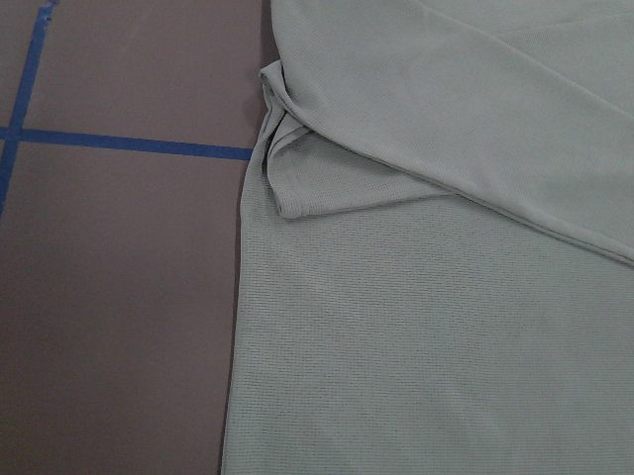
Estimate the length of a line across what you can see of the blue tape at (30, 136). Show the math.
Physical size ≈ 16.5 cm
Edges: (21, 134), (250, 154)
Size in pixels = sqrt((250 - 21)^2 + (154 - 134)^2) = 230 px
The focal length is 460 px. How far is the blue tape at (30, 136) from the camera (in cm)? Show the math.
Depth = focal length * physical size / size in pixels = 460 * 16.5 / 230 = 33.0 cm
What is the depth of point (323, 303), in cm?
32.5
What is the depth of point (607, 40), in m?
0.43
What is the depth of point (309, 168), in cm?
35.2
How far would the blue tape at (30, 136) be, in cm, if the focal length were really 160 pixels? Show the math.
Depth = focal length * physical size / size in pixels = 160 * 16.5 / 230 = 11.5 cm
